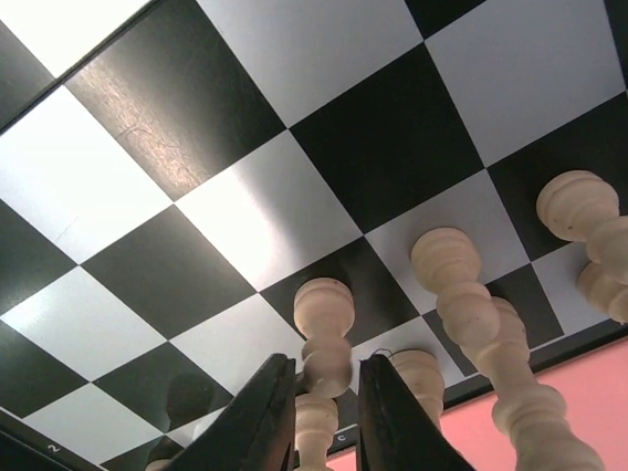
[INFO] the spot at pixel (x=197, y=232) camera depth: 0.104m
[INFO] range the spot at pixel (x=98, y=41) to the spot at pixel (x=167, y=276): 0.056m
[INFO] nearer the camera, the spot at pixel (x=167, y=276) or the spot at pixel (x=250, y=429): the spot at pixel (x=250, y=429)
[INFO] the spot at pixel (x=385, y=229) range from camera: 0.104m
